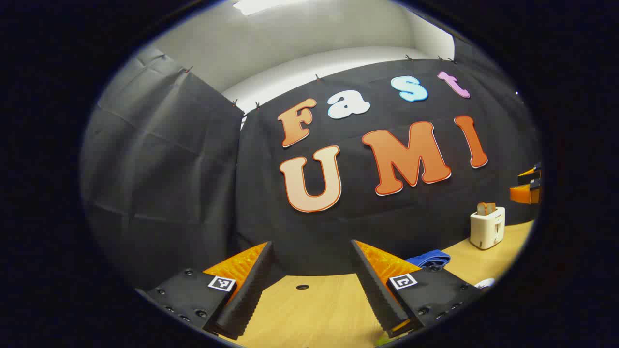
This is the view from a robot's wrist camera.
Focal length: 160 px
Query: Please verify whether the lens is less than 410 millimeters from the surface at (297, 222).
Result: Nope.
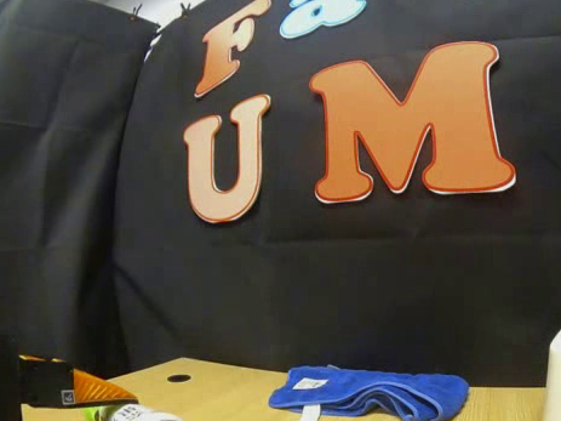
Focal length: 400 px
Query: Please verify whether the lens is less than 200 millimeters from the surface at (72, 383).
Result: Nope.
